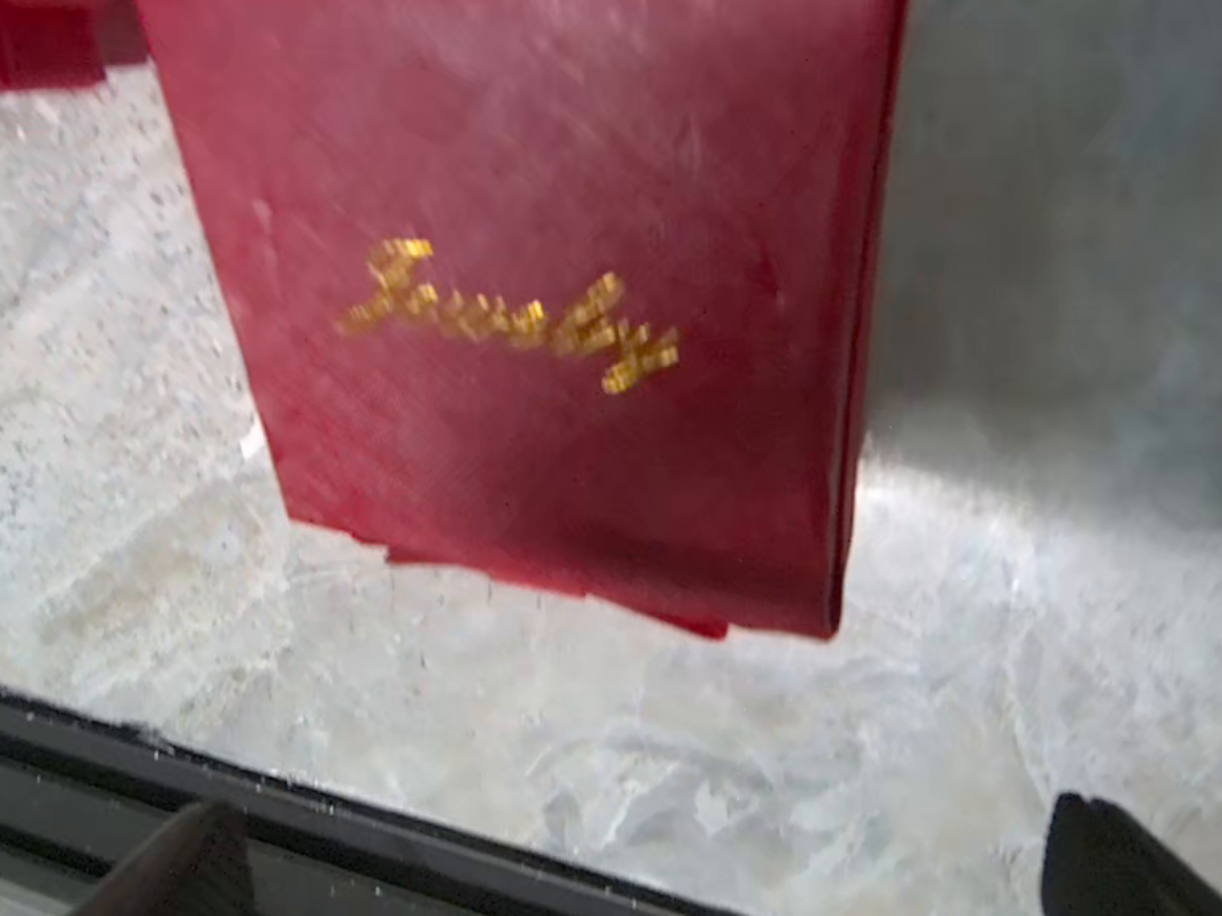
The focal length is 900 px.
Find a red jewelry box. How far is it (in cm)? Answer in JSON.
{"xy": [529, 104], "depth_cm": 9.2}
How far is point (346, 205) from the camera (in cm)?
10.3
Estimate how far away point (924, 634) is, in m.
0.15
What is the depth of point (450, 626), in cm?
17.8
